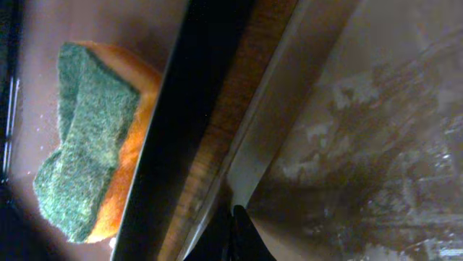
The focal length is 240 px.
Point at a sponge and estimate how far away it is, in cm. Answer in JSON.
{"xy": [110, 82], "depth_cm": 10.0}
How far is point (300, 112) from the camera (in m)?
0.093
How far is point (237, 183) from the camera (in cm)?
10.4
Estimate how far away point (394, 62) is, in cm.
7.8
